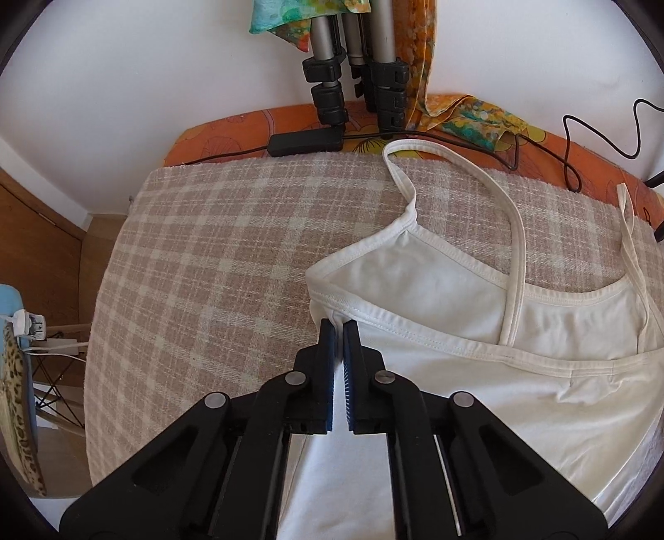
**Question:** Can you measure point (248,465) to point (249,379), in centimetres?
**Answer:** approximately 11.2 centimetres

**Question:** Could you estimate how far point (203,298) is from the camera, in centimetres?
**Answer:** approximately 17.4 centimetres

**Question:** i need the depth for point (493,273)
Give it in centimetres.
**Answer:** approximately 13.7 centimetres

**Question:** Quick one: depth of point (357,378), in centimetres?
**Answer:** approximately 8.0 centimetres

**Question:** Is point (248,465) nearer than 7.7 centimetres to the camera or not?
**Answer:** yes

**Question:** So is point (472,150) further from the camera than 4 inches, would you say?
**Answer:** yes

